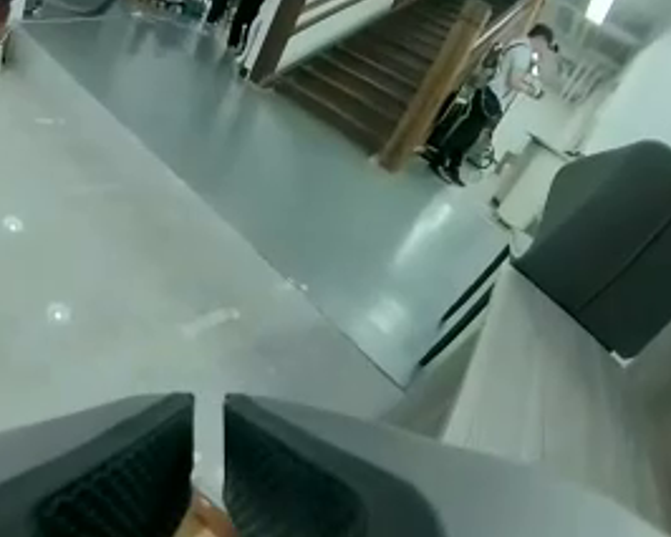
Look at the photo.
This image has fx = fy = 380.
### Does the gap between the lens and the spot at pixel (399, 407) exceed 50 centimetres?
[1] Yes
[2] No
1

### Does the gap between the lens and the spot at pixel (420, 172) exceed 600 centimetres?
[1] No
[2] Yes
1

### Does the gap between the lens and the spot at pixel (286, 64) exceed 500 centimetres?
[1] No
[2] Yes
1

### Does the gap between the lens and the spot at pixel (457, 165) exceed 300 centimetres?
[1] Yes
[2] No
1

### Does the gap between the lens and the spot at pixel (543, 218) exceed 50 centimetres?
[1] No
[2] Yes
2

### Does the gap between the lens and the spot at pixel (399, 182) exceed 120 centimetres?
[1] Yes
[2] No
1

